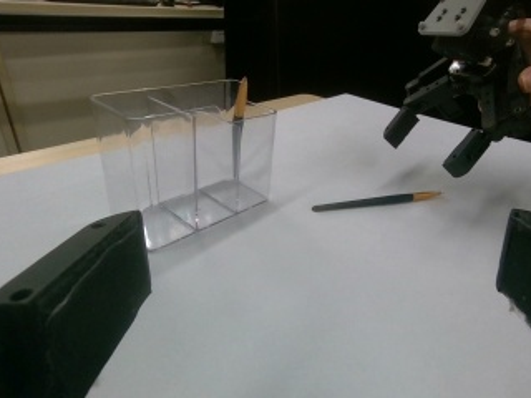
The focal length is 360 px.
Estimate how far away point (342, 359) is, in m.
0.199
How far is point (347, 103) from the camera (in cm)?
67.3
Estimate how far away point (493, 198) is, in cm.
38.8
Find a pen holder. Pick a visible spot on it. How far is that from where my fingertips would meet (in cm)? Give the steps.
Where the fingertips would meet: pixel (318, 222), depth: about 11.4 cm
Pen holder: pixel (188, 156), depth: about 24.5 cm
Forward = object depth - fingertip depth = 24.5 - 11.4 = 13.1 cm
Right of the fingertips: about -7.7 cm
Down from the fingertips: about -3.6 cm
Total distance = sqrt(forward^2 + right^2 + down^2) = sqrt(13.1^2 + (-7.7)^2 + (-3.6)^2) = 15.6 cm
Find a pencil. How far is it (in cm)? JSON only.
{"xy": [402, 198], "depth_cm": 36.0}
